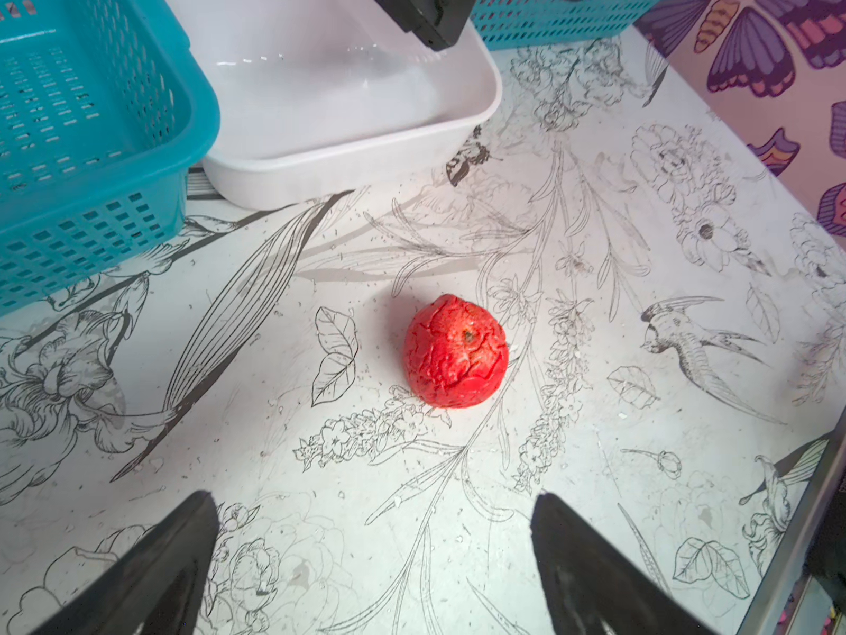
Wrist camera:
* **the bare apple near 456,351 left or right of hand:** right
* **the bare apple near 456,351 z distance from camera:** 8in
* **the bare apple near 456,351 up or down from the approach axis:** down
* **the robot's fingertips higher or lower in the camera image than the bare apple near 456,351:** lower
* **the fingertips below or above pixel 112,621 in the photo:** above
